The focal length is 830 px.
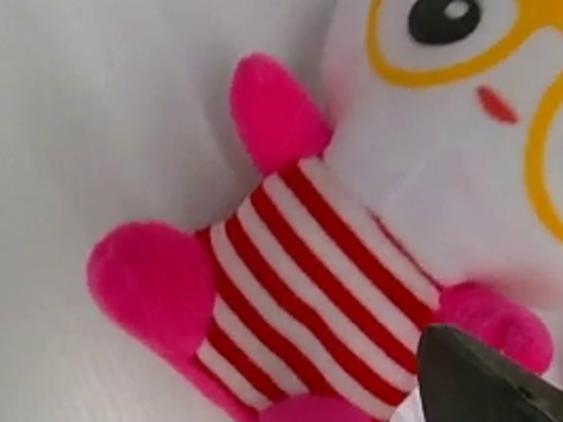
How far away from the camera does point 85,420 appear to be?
29.7 centimetres

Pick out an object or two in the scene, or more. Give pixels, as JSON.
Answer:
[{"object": "white-faced glasses doll", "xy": [471, 138]}]

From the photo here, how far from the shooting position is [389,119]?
0.253 meters

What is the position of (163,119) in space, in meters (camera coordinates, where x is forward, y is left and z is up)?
(0.306, 0.044, 0.034)

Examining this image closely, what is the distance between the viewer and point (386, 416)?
0.830 feet

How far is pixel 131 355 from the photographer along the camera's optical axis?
0.299 metres

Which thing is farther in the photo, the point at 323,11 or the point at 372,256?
the point at 323,11

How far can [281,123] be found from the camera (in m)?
0.264

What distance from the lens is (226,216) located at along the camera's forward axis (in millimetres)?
304

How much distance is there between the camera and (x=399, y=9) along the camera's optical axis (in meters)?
0.263

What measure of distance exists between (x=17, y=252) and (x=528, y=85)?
18.5 cm

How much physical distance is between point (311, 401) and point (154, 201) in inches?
3.93

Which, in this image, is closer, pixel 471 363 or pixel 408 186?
pixel 471 363

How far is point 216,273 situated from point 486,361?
140 millimetres

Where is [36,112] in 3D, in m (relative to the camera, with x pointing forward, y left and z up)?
(0.304, 0.092, 0.037)

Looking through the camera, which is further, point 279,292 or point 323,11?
point 323,11

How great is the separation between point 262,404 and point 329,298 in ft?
0.126

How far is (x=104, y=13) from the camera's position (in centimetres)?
30.8
